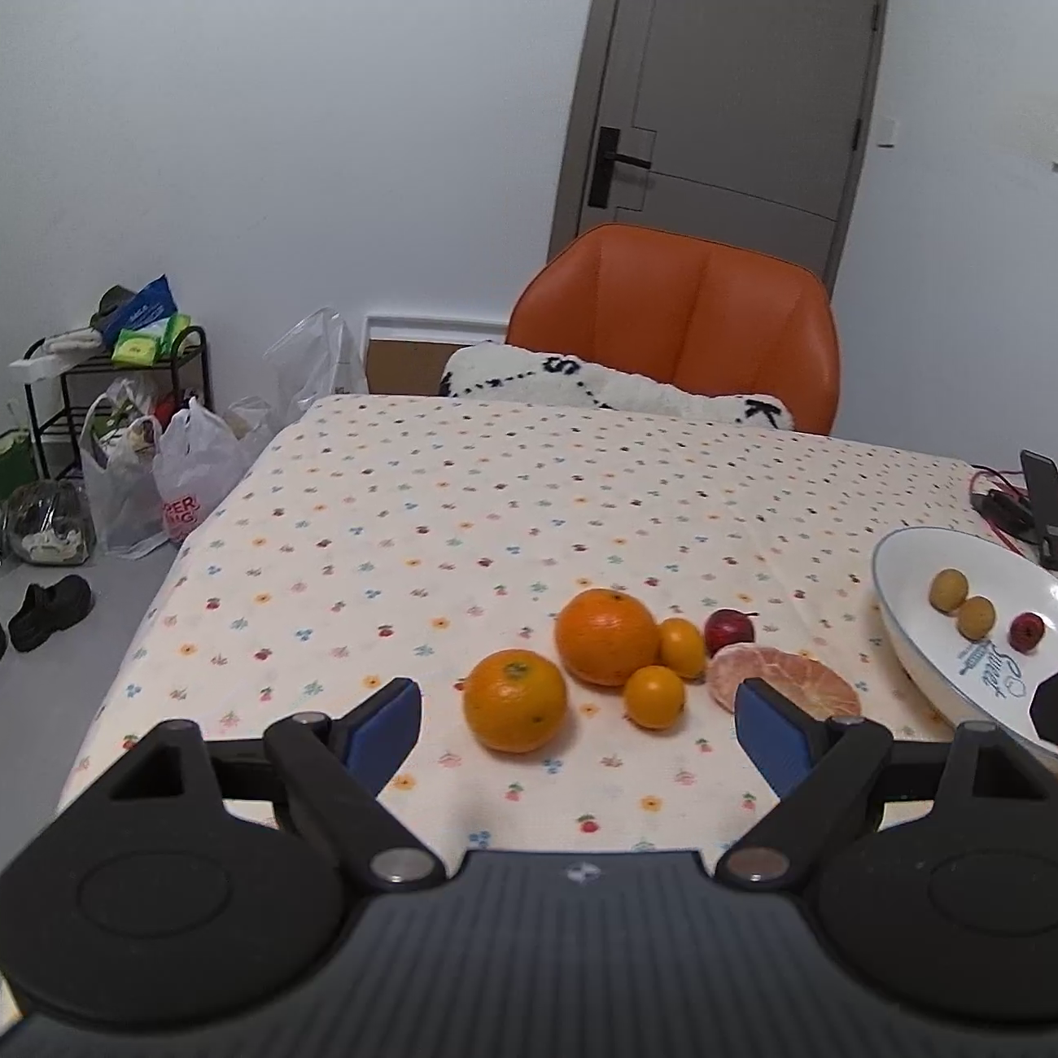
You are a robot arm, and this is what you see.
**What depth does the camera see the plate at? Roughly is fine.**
The camera depth at the plate is 13 inches.

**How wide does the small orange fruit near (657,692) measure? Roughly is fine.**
The span of the small orange fruit near (657,692) from edge to edge is 1 inch.

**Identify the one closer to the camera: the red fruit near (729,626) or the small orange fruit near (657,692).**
The nearer to the camera, of the red fruit near (729,626) and the small orange fruit near (657,692), is the small orange fruit.

